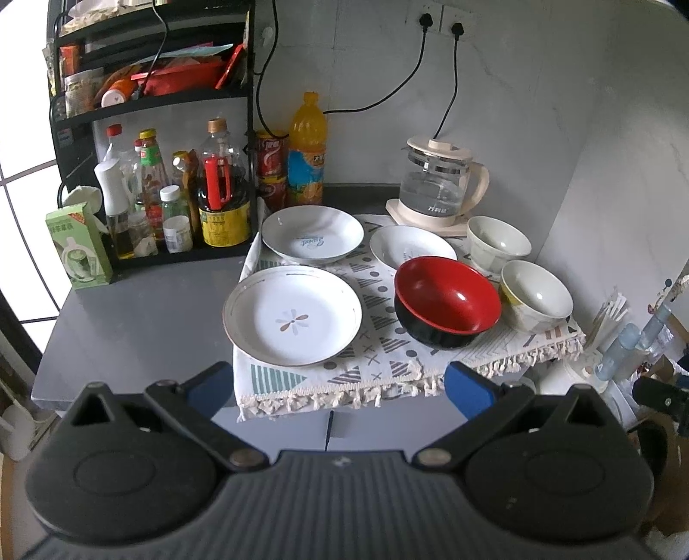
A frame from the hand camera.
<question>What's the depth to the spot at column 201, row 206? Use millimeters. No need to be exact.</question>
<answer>540</answer>
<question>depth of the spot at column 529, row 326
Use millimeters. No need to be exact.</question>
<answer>473</answer>
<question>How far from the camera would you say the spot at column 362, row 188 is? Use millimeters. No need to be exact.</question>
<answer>802</answer>
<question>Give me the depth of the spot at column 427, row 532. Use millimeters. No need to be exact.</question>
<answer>38</answer>
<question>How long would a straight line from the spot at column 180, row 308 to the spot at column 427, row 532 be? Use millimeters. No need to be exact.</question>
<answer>530</answer>
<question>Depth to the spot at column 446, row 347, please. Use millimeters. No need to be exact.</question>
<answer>432</answer>
